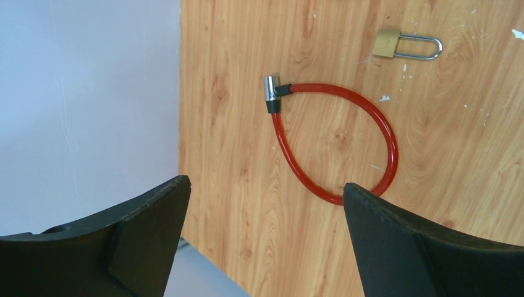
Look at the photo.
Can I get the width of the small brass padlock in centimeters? about 2.7 centimeters
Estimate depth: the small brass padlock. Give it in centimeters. about 31.5 centimeters
